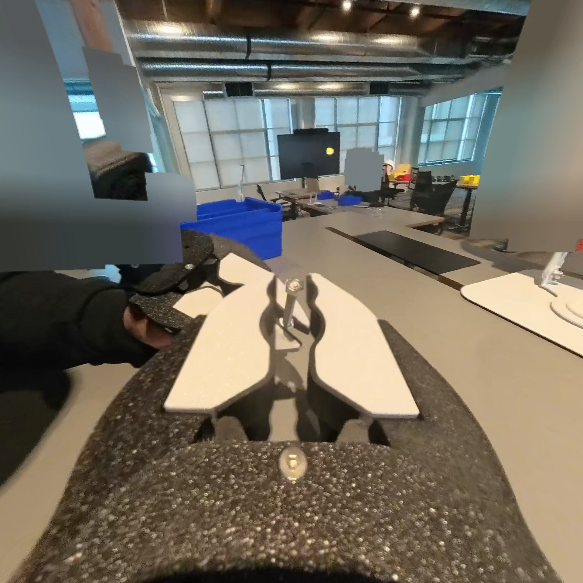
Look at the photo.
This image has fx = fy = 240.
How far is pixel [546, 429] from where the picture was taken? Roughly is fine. The distance between the lens and pixel [546, 429] is 17 centimeters.
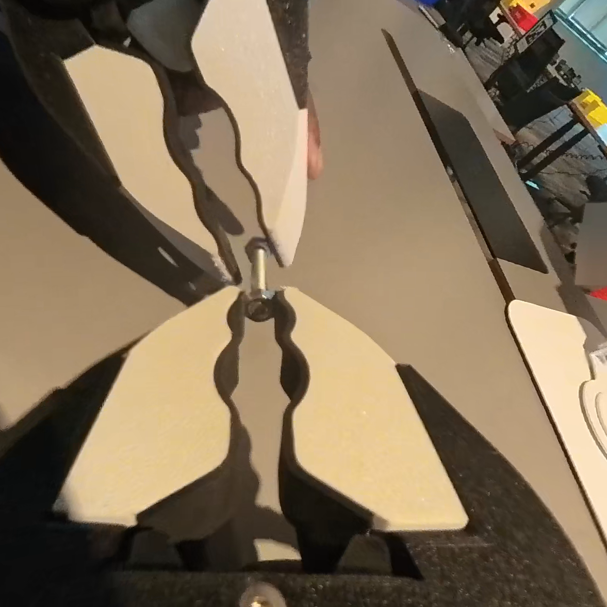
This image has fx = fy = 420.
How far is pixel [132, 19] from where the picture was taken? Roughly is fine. The distance between the lens and pixel [132, 19] is 14 centimeters.
